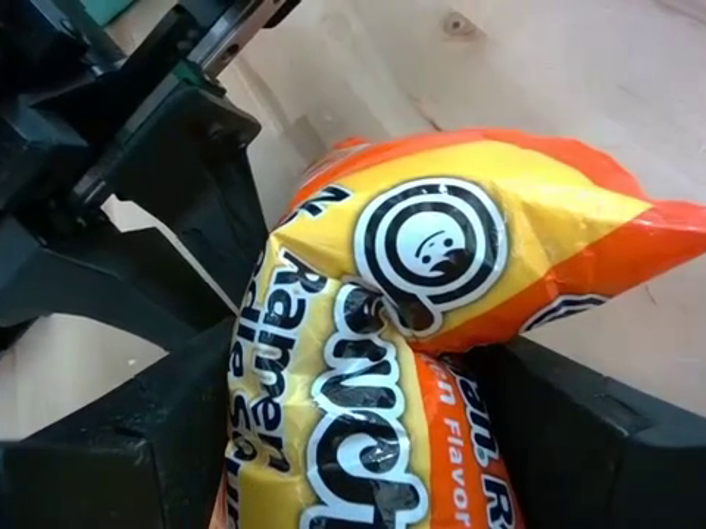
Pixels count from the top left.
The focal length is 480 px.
(1) Distance between end-effector fingertips and the packet (cm)?
Solution: Approximately 4.2cm.
